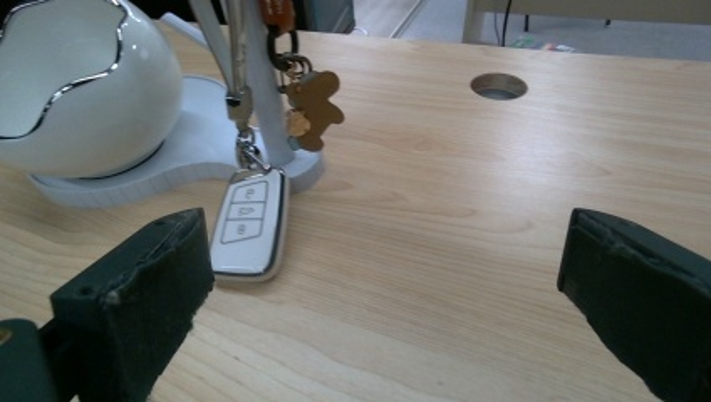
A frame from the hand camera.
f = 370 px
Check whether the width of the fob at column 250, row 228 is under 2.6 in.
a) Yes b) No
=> a)
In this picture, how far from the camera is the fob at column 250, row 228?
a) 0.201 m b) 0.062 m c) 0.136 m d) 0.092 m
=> a)
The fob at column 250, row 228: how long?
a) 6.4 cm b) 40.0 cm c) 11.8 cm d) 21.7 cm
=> a)
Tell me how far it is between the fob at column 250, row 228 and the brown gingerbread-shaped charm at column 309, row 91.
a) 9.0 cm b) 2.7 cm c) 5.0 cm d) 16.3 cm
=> a)
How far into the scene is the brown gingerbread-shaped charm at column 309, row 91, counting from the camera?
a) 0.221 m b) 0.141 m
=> a)
